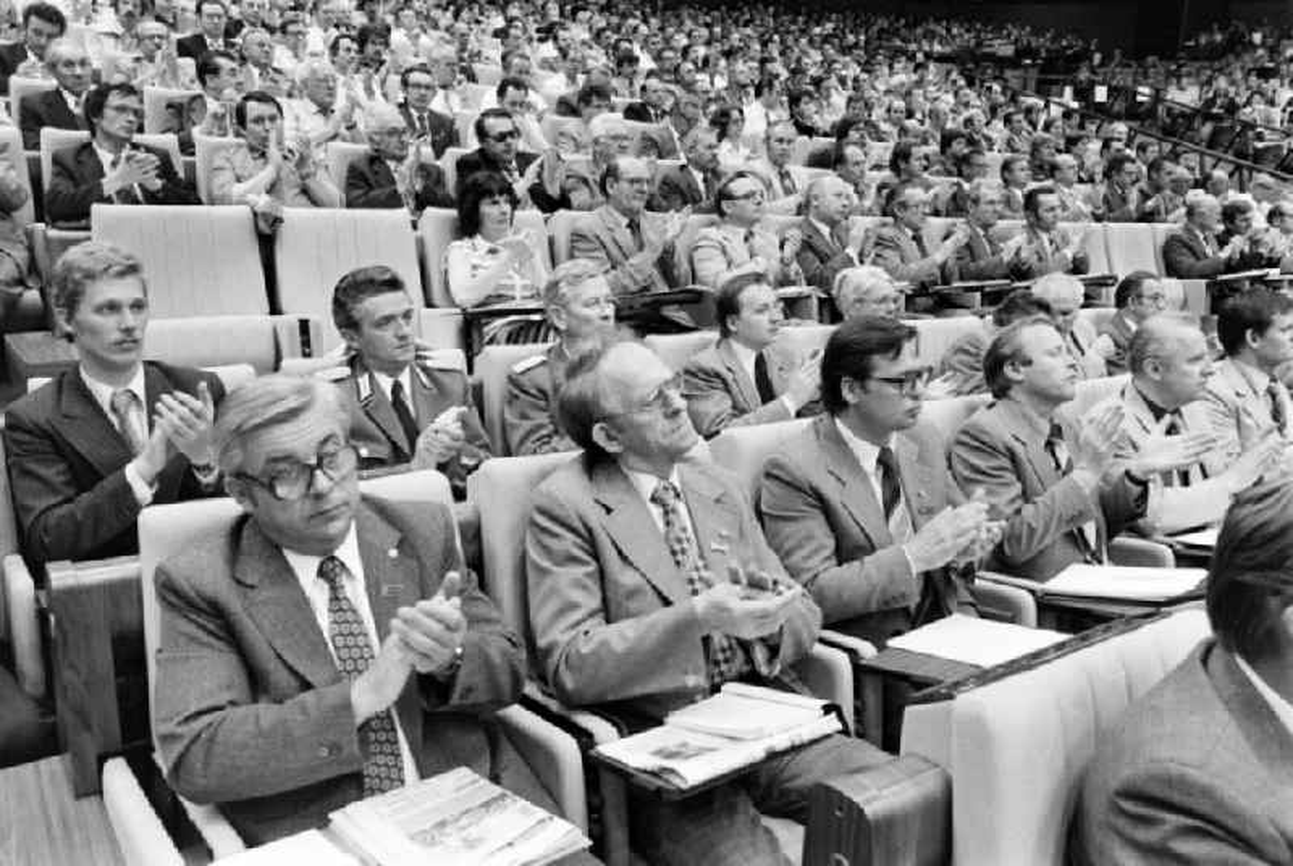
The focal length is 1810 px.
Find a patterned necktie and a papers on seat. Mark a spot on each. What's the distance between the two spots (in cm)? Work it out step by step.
Patterned necktie: at (353, 668), depth ≈ 298.5 cm
Papers on seat: at (723, 752), depth ≈ 298.2 cm
Difference in the image plane ≈ 62.7 cm
Depth difference = 298.5 − 298.2 = 0.3 cm
Total distance = √(difference in the image plane² + depth difference²) = √(62.7² + 0.3²) = 62.7 cm
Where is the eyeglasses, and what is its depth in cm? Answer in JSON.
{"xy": [304, 474], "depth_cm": 293.1}
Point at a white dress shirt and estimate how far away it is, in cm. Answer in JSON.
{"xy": [361, 608], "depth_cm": 303.4}
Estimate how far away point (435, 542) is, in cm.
316.3
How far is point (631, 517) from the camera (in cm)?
345.4
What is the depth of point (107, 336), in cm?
375.8
